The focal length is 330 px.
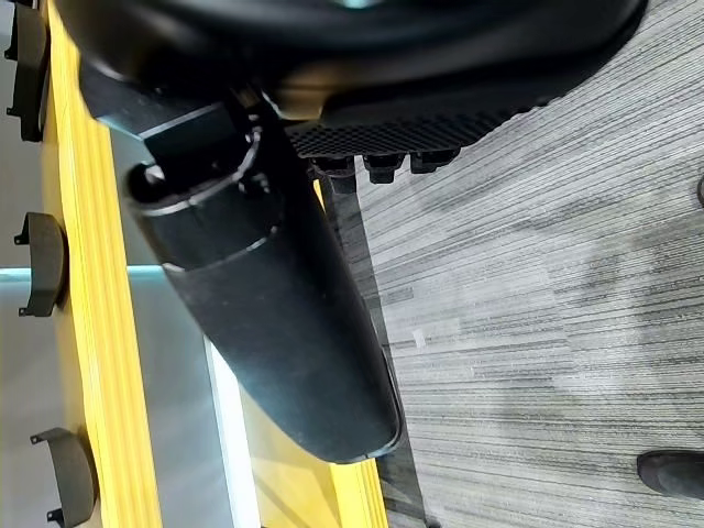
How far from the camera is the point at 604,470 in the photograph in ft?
1.820

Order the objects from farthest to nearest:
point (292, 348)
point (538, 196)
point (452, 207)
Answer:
point (452, 207), point (538, 196), point (292, 348)

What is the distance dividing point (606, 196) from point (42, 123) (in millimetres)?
1020

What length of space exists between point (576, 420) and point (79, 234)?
2.757ft

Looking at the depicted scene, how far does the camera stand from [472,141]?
0.074m

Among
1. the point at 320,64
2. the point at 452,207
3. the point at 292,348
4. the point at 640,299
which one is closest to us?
the point at 320,64

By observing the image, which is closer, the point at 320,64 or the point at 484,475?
the point at 320,64

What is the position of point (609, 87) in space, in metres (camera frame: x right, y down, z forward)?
(0.429, -0.304, 0.541)

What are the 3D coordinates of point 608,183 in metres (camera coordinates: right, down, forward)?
(0.428, -0.148, 0.545)

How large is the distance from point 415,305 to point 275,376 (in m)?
0.748

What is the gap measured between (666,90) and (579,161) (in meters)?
0.141

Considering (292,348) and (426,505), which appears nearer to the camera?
(292,348)

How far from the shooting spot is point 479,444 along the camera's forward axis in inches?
27.82

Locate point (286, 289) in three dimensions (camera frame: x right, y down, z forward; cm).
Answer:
(-1.3, 0.3, 6.9)

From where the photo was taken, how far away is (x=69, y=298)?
50.1cm

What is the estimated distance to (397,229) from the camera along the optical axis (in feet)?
2.755

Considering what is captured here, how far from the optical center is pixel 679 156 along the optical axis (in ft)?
1.589

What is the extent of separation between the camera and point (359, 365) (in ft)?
0.322

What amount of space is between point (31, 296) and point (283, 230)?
1.965 ft

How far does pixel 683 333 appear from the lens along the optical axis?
19.06 inches

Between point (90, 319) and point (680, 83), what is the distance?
0.901 meters

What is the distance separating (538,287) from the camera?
0.622 metres

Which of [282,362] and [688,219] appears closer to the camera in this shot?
[282,362]
